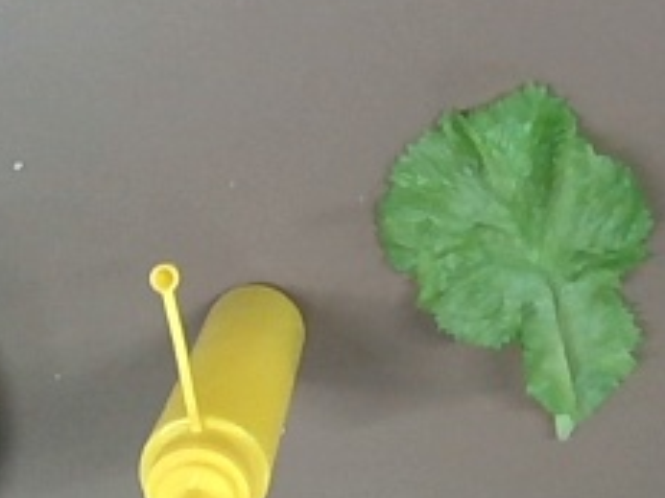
Is the lettuce leaf seen at column 519, row 228 small enough across to fit a 30 centimetres opening? Yes or no?
Answer:
Yes.
How far back from the lens is the yellow squeeze bottle seen at column 205, row 462? No need to be exact. Write numbers in words.
Answer:
Thirty-nine centimetres.
How far away from the viewer does the lettuce leaf seen at column 519, row 228 sit? No need to be exact. Write numbers in words.
Answer:
Fifty-one centimetres.
